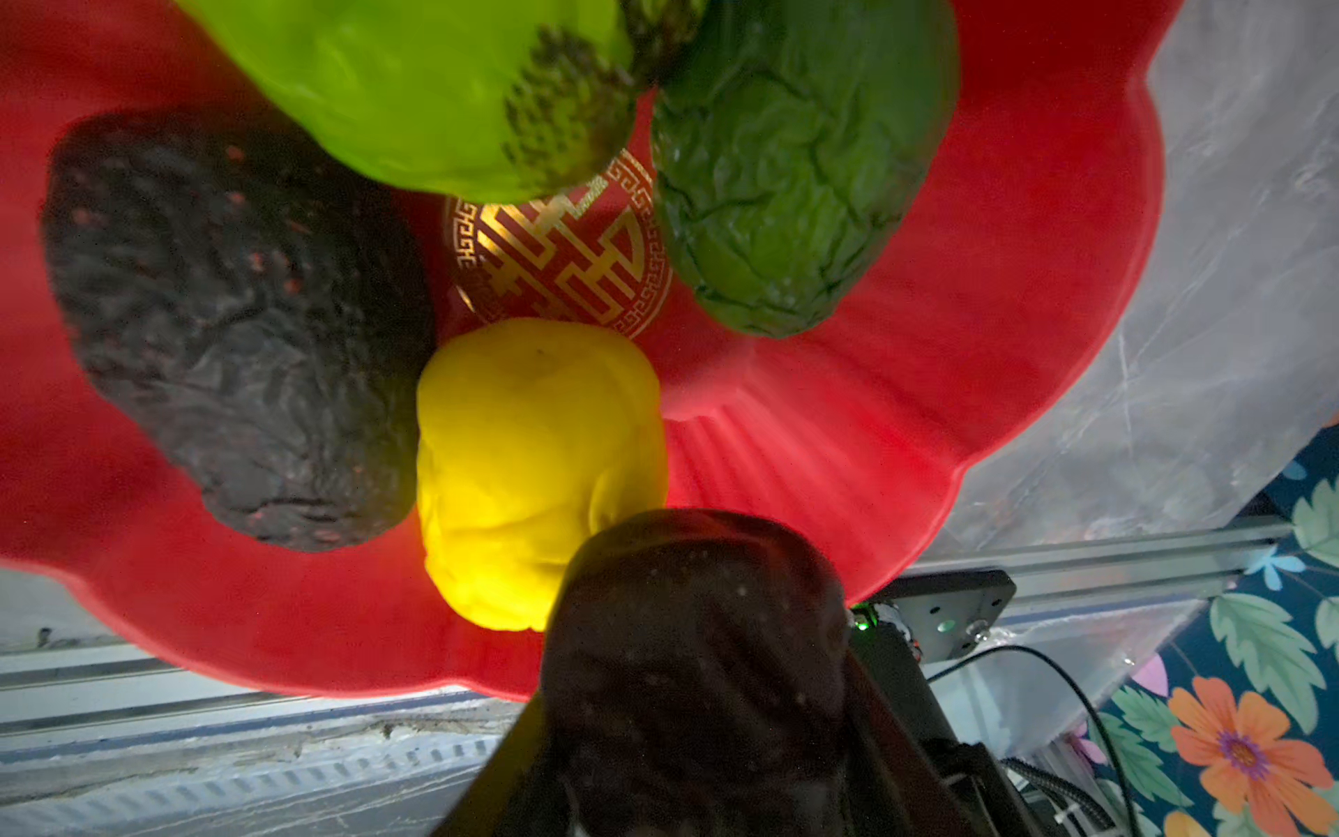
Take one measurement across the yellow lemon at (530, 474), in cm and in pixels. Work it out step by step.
Actual size ≈ 5.1 cm
Endpoints: (417, 474), (668, 474)
Size in the image = 668 - 417 = 251 px
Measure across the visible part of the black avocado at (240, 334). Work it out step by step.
Actual size ≈ 7.1 cm
Endpoints: (229, 113), (251, 537)
Size in the image = √((251 - 229)² + (537 - 113)²) = 425 px
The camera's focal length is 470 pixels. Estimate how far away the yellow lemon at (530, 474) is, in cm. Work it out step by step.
Distance = focal length × actual size / size in the image = 470 × 5.1 / 251 = 9.5 cm
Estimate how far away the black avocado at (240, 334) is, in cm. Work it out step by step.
Distance = focal length × actual size / size in the image = 470 × 7.1 / 425 = 7.9 cm
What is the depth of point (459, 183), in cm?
6.2
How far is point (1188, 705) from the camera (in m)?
0.390
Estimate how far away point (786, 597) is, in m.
0.064
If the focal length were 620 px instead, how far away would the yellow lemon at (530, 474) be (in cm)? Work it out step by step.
Distance = focal length × actual size / size in the image = 620 × 5.1 / 251 = 12.6 cm
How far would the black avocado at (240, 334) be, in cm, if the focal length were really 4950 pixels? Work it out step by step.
Distance = focal length × actual size / size in the image = 4950 × 7.1 / 425 = 82.7 cm
